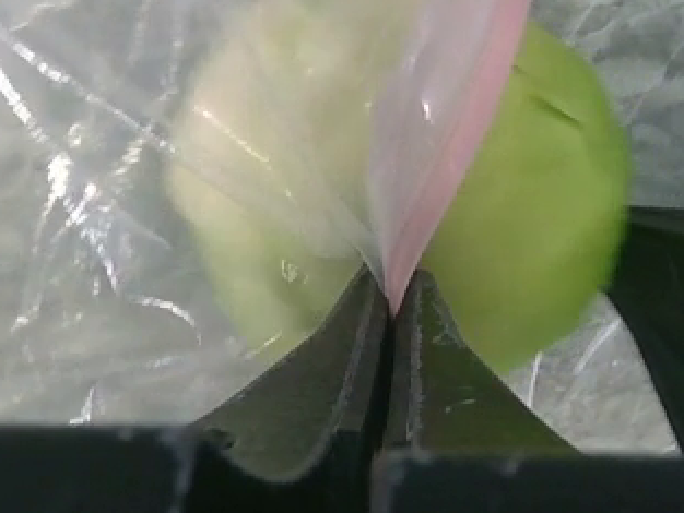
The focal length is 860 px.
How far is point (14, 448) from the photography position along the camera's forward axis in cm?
3.5

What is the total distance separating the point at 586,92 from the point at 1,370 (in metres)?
0.165

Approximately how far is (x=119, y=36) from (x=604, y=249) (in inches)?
4.96

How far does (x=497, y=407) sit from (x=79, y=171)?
0.161 meters

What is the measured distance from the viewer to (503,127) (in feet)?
0.512

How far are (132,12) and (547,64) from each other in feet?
0.341

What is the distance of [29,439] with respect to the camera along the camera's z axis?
0.036 m

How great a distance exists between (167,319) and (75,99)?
65mm

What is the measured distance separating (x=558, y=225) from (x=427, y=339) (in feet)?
0.203

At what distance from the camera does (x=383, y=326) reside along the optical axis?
0.380 ft

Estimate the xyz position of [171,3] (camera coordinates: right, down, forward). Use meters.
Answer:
(-0.042, -0.062, 0.211)

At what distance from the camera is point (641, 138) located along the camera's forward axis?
26.4cm

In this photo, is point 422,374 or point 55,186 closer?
point 422,374

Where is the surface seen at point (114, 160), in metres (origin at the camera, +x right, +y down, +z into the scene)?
(-0.057, -0.025, 0.222)

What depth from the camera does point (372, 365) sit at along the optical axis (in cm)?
10.0

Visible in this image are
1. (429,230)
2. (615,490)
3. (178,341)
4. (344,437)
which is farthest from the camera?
(178,341)

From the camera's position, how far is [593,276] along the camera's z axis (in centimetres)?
17.3

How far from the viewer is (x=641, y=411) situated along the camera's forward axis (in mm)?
309

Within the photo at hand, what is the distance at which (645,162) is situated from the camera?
0.268 meters

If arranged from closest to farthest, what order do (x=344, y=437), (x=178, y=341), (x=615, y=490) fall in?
(x=615, y=490), (x=344, y=437), (x=178, y=341)

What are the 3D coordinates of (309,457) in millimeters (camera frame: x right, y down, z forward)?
(-2, 16, 72)

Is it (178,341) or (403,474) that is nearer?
(403,474)
